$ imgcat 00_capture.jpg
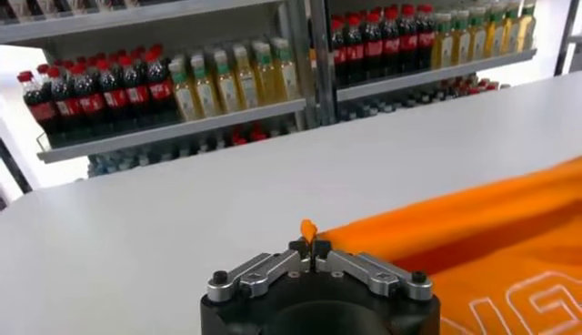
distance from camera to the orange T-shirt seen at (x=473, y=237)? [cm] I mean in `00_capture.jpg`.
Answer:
26.0 centimeters
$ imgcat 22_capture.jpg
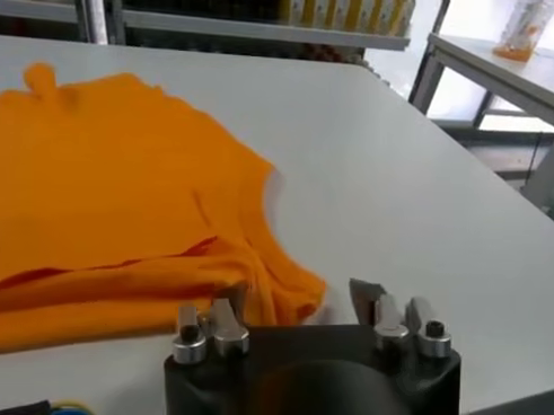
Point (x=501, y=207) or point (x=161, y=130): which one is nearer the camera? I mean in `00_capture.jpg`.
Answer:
Point (x=501, y=207)
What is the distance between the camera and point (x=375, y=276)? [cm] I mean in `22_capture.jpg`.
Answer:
27.7 centimeters
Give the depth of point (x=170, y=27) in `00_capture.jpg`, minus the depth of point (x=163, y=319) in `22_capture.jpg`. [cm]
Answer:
96.2 centimeters
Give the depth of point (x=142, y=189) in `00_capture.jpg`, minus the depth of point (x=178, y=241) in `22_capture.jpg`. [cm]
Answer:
18.4 centimeters
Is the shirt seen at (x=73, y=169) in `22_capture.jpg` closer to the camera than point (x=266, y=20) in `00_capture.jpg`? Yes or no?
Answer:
Yes
